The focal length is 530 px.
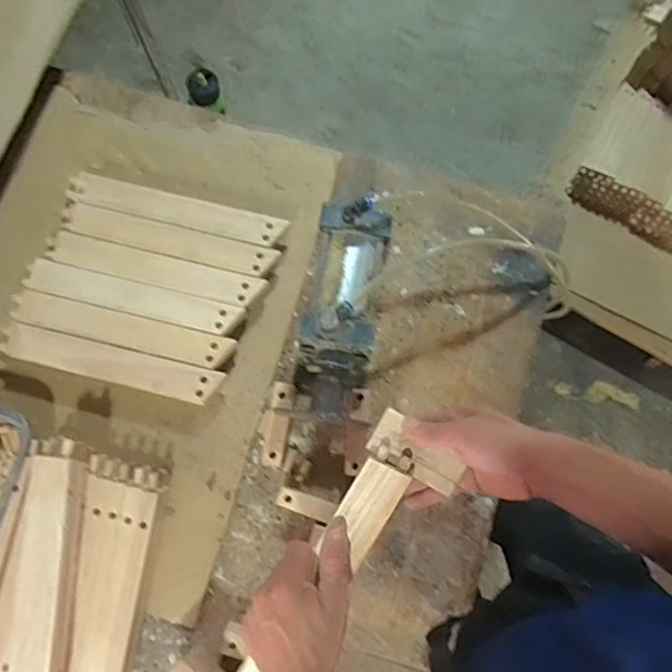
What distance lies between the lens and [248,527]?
26.75 inches

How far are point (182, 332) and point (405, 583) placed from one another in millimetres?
426

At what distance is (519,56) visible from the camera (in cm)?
153.6

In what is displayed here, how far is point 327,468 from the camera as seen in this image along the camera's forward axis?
70.1 centimetres

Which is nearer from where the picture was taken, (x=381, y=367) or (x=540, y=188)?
(x=381, y=367)

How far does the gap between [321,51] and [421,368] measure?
1.236m

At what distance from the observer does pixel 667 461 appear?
1358 mm

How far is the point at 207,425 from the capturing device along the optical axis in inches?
27.60

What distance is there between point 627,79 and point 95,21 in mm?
1514

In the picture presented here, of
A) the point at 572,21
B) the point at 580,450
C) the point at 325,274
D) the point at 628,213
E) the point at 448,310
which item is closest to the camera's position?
the point at 580,450

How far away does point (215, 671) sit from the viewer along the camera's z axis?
2.032 ft

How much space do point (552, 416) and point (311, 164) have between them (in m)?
0.940

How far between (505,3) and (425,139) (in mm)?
464

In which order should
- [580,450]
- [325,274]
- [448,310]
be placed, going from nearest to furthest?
[580,450], [325,274], [448,310]

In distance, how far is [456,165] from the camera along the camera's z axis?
1.513 meters

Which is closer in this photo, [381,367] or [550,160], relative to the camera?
[381,367]

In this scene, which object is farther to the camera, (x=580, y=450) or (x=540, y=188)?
(x=540, y=188)

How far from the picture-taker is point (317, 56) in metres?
1.572

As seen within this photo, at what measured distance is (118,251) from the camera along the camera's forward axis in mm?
708

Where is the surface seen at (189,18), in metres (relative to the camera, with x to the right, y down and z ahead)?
(-0.425, -0.918, 1.542)

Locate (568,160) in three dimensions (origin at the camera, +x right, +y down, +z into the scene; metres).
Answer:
(0.602, -0.454, 1.380)

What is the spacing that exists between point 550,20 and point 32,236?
1.523 metres

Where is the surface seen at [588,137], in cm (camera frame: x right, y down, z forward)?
(65.0, -51.2, 137.7)
